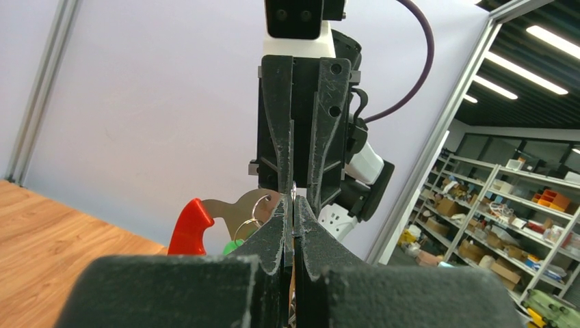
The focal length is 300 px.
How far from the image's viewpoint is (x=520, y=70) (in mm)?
3423

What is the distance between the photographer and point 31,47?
0.717 meters

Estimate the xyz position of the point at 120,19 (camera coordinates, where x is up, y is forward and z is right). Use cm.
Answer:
(38.6, 76.5, -45.7)

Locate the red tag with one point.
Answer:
(191,226)

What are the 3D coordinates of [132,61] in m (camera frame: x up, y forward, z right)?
(0.281, 0.784, -0.436)

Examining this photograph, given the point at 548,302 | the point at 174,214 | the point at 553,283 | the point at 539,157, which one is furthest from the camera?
the point at 539,157

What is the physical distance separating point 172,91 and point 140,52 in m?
0.128

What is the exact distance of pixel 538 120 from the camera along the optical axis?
455.3cm

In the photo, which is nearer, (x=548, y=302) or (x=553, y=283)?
(x=548, y=302)

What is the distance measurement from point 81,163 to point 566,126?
5.857 m

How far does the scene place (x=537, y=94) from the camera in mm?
3891

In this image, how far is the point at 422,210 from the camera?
5.883m

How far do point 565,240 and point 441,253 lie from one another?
1.678 metres

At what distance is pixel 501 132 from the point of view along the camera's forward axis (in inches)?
205.02

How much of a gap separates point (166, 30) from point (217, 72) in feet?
0.553

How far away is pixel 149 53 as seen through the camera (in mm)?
781

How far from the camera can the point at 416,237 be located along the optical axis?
5.002m

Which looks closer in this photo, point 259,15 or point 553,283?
point 259,15
